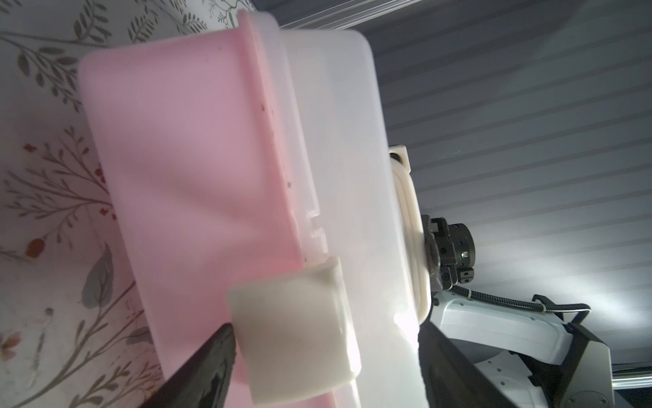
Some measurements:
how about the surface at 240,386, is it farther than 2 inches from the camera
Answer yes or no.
Yes
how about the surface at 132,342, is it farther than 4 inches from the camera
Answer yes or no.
Yes
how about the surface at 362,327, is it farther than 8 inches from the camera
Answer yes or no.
No
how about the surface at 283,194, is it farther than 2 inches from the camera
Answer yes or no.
Yes
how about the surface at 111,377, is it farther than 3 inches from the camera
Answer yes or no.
Yes
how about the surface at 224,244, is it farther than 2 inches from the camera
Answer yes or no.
Yes
